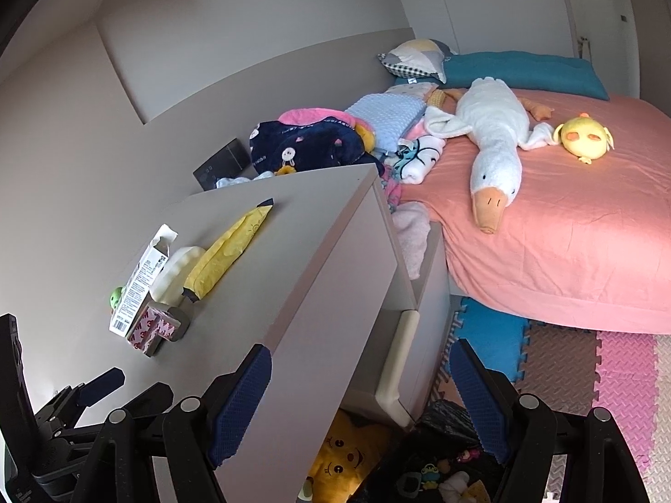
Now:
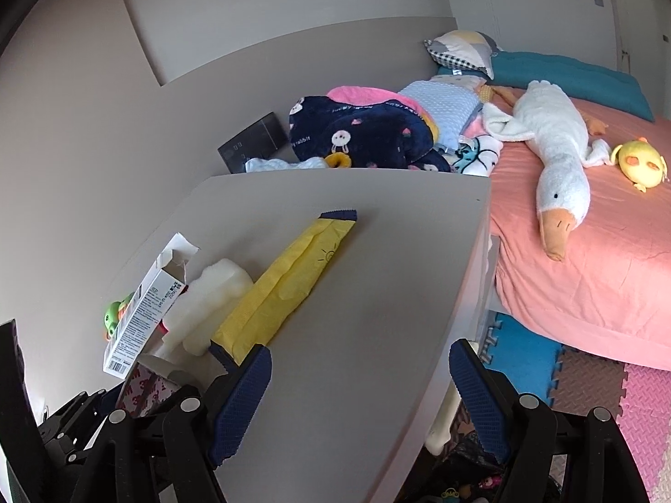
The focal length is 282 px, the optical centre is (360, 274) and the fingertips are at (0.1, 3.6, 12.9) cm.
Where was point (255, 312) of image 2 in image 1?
[208, 262]
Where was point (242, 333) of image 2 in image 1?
[200, 275]
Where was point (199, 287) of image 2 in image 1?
[174, 257]
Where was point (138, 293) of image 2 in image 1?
[137, 267]
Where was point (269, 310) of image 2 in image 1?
[216, 261]
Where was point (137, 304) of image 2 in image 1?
[136, 273]
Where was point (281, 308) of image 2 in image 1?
[224, 261]
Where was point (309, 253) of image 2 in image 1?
[243, 227]
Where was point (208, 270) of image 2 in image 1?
[180, 248]
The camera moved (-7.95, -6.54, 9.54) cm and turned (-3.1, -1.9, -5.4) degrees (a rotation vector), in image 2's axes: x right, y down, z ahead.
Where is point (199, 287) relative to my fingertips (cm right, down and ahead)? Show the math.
Same point in image 1: (174, 257)
Lens distortion: too large to triangulate
Depth by eye ≈ 19.0 cm
Right of the camera ≈ -12.2 cm
Down from the camera ≈ 1.0 cm
From the fingertips = (right, down, depth) − fingertips = (-12.2, 1.0, 19.0) − (0.1, 3.6, 12.9) = (-12.3, -2.6, 6.1) cm
Between the fingers? no
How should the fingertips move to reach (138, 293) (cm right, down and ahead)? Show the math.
Same point in image 1: (137, 267)
Lens distortion: too large to triangulate
Depth by eye ≈ 18.5 cm
Right of the camera ≈ -18.9 cm
Down from the camera ≈ 1.6 cm
From the fingertips = (right, down, depth) − fingertips = (-18.9, 1.6, 18.5) − (0.1, 3.6, 12.9) = (-19.0, -2.0, 5.6) cm
Between the fingers? no
